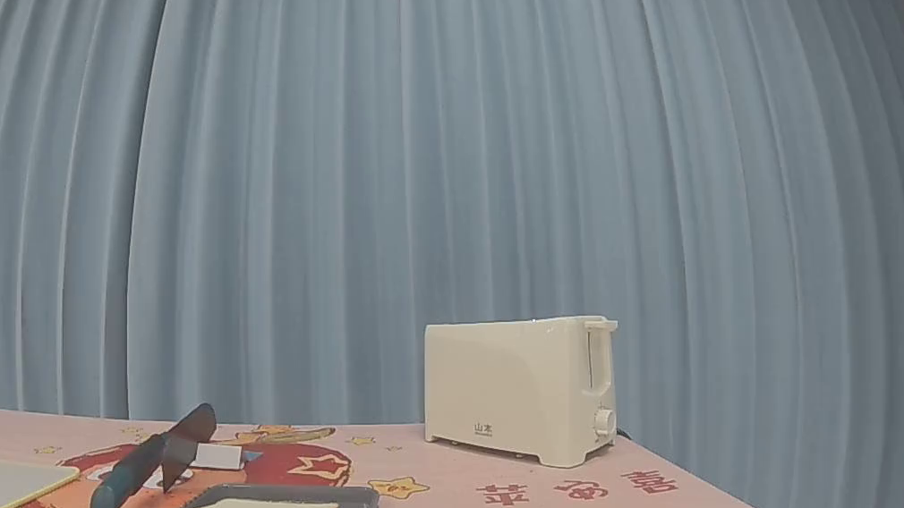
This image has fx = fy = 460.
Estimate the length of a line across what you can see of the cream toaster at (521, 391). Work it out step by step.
Physical size ≈ 23.3 cm
Edges: (425, 391), (614, 391)
Size in pixels = 614 - 425 = 189 px
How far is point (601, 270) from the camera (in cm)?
120.1
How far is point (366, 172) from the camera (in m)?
1.224
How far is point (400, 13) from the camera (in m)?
1.245
